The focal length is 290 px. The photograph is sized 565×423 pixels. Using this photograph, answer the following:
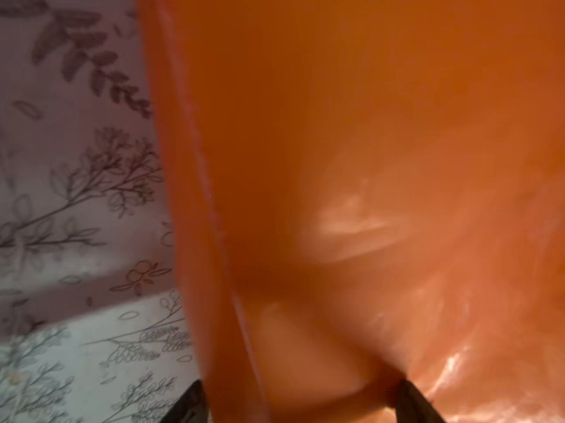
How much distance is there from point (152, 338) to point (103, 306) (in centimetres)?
2.4

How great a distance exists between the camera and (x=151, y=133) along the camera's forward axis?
9.2cm

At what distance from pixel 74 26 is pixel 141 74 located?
0.051ft

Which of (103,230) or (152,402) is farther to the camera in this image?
(152,402)

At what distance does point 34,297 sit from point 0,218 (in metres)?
0.024

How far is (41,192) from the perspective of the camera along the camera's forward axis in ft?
0.270

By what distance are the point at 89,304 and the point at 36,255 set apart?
0.072ft

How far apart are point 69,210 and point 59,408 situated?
69 millimetres

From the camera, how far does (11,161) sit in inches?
3.04

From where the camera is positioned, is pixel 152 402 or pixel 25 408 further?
pixel 152 402

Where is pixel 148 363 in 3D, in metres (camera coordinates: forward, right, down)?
(0.119, -0.053, 0.057)

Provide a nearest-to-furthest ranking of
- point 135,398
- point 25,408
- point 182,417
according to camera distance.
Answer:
point 182,417 < point 25,408 < point 135,398

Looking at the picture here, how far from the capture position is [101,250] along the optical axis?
0.095 m

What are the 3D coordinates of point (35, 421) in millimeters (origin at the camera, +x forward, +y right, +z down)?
(101, -82, 66)

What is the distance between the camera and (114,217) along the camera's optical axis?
0.094 meters

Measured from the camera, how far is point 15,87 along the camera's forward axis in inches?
2.89

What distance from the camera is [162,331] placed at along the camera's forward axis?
117 millimetres

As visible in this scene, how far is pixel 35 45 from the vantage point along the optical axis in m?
0.073

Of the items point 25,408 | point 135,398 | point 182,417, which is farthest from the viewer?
point 135,398

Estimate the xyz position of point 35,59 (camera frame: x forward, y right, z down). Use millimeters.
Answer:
(74, -56, -33)

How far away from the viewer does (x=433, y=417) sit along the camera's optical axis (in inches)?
2.72

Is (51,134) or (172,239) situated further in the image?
(172,239)
